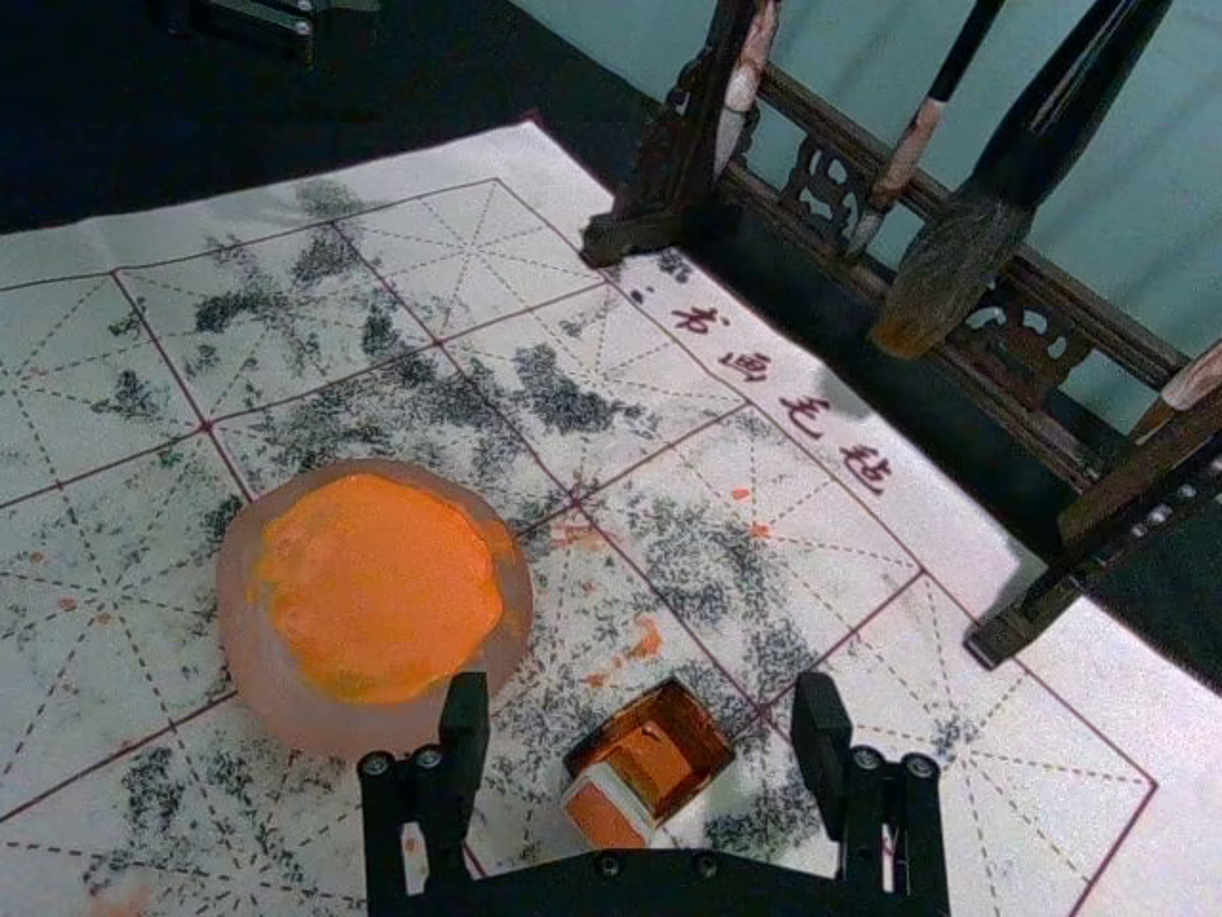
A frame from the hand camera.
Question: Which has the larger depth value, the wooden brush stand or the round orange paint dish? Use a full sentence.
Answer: Between the wooden brush stand and the round orange paint dish, the object deeper in the scene is the wooden brush stand.

